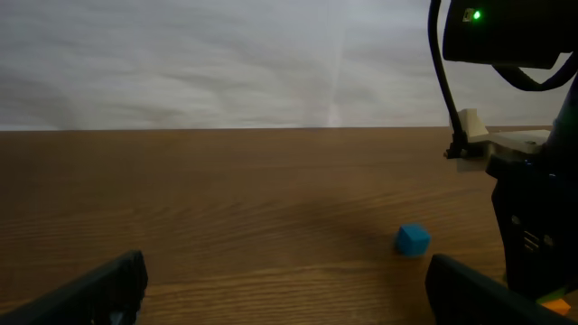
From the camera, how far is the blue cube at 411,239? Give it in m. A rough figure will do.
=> 0.34m
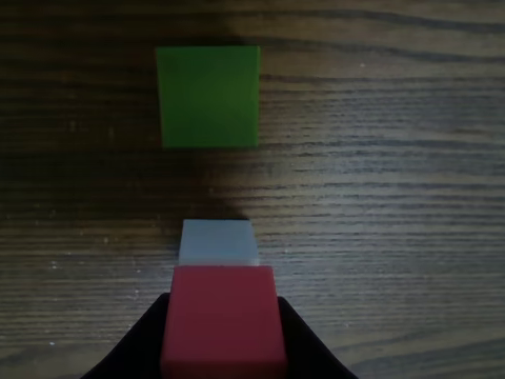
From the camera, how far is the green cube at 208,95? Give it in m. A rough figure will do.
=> 0.09m
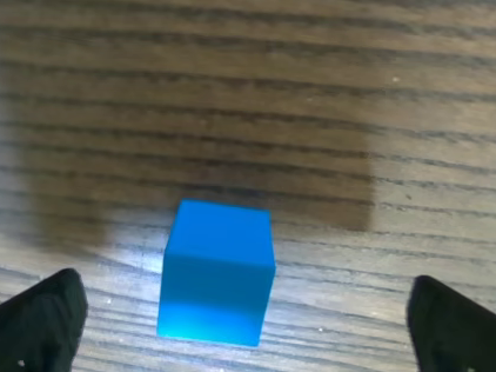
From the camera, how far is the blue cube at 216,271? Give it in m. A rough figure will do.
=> 0.09m
